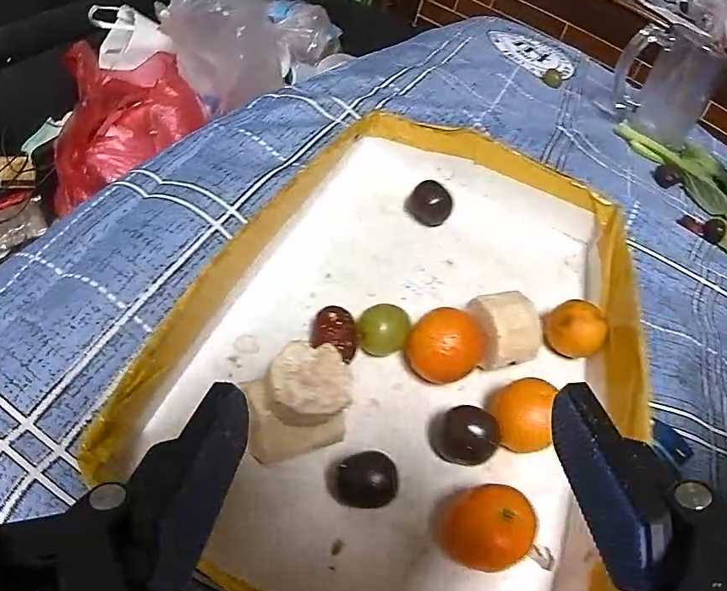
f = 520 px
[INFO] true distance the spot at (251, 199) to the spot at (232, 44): 0.459 m
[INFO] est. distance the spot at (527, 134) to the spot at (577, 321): 0.239 m
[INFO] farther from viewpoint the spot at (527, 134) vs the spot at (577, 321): the spot at (527, 134)
